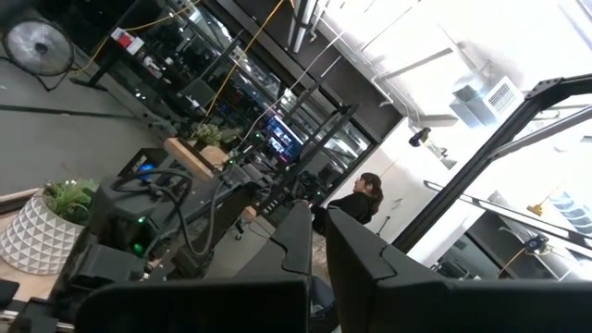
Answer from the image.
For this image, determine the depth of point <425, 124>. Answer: 4195 mm
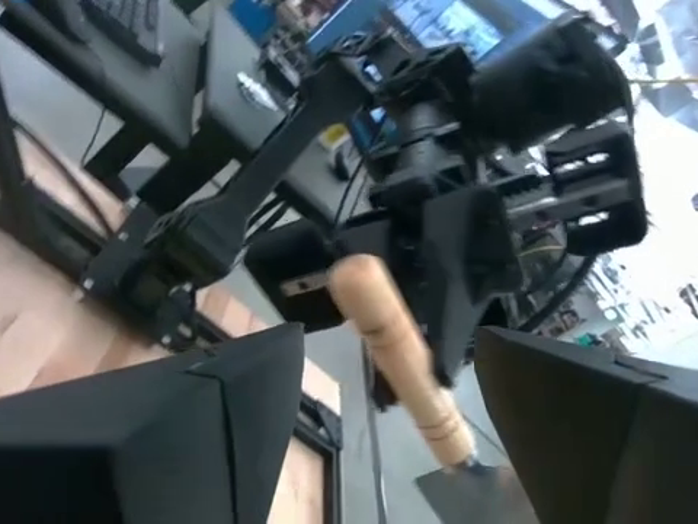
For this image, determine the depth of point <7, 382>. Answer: 403 mm
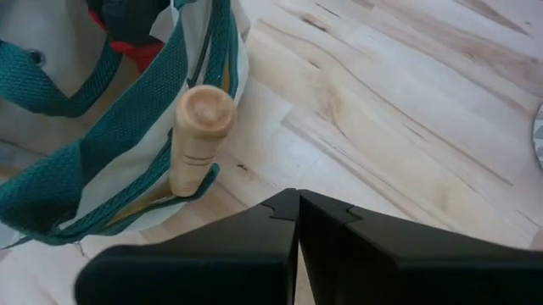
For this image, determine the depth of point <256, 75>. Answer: 266 mm
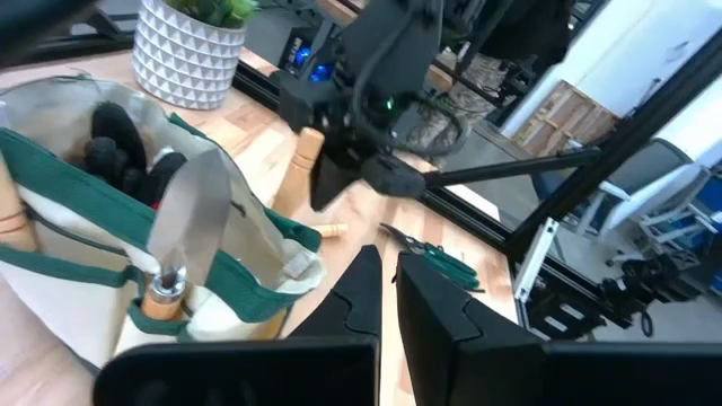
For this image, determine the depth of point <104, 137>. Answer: 232 mm
